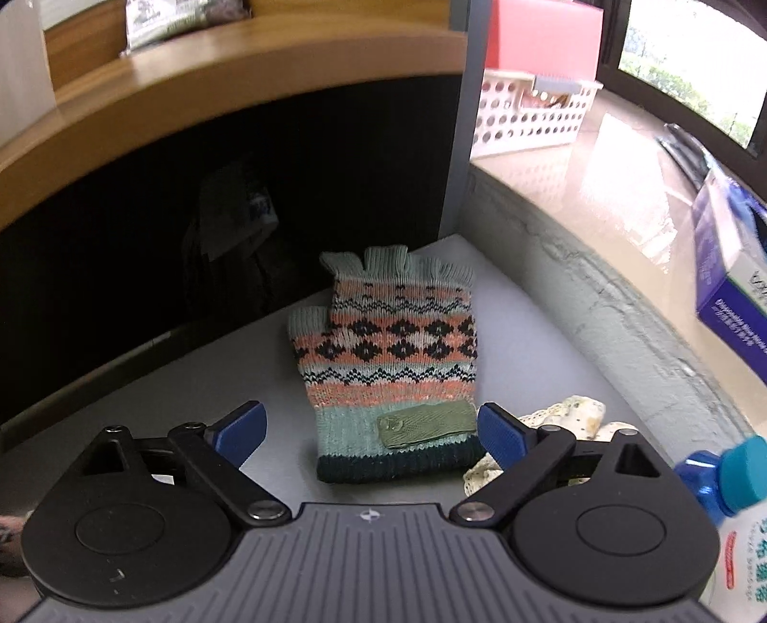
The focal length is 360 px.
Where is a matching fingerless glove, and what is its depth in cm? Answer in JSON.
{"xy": [389, 364], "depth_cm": 19.7}
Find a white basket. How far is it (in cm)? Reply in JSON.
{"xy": [532, 115], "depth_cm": 25.0}
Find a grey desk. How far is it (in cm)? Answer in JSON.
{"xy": [523, 336], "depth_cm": 22.0}
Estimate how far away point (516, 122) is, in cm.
24.7
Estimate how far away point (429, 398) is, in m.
0.18
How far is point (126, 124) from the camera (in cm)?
10.0
